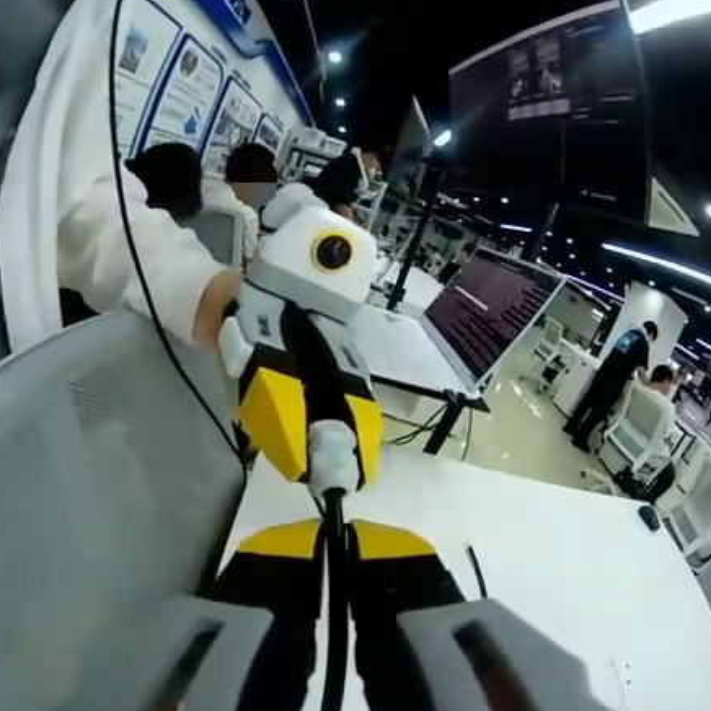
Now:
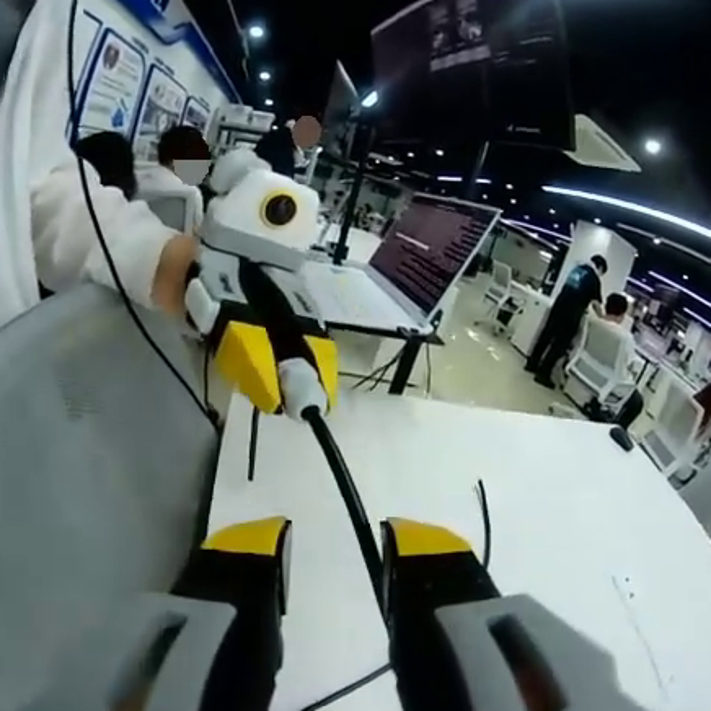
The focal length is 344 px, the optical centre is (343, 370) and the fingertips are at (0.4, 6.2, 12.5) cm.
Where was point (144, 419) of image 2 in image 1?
[169, 453]
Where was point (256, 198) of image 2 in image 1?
[308, 237]
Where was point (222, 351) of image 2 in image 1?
[249, 399]
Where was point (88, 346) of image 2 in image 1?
[117, 376]
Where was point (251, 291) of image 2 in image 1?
[292, 339]
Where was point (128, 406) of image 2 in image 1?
[153, 439]
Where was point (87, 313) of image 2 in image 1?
[118, 344]
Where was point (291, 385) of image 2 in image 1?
[319, 456]
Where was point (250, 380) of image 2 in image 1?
[275, 440]
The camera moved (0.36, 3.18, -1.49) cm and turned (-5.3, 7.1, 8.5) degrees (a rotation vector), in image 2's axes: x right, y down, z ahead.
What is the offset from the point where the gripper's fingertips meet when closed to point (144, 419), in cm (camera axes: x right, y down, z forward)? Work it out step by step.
Same point in image 1: (169, 453)
Lens distortion: too large to triangulate
Depth by eye ~ 28.7 cm
Right of the camera ~ -19.0 cm
Down from the camera ~ 4.7 cm
Offset = (right, down, depth) - fingertips = (-19.0, 4.7, 28.7) - (0.4, 6.2, 12.5) = (-19.4, -1.5, 16.2) cm
Would closing now pinch that exact spot? no
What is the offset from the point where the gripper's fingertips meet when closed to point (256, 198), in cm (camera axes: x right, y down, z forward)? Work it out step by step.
Same point in image 1: (308, 237)
Lens distortion: too large to triangulate
Depth by eye ~ 20.7 cm
Right of the camera ~ -5.9 cm
Down from the camera ~ -11.7 cm
Offset = (right, down, depth) - fingertips = (-5.9, -11.7, 20.7) - (0.4, 6.2, 12.5) = (-6.3, -17.9, 8.2) cm
Would closing now pinch that exact spot? no
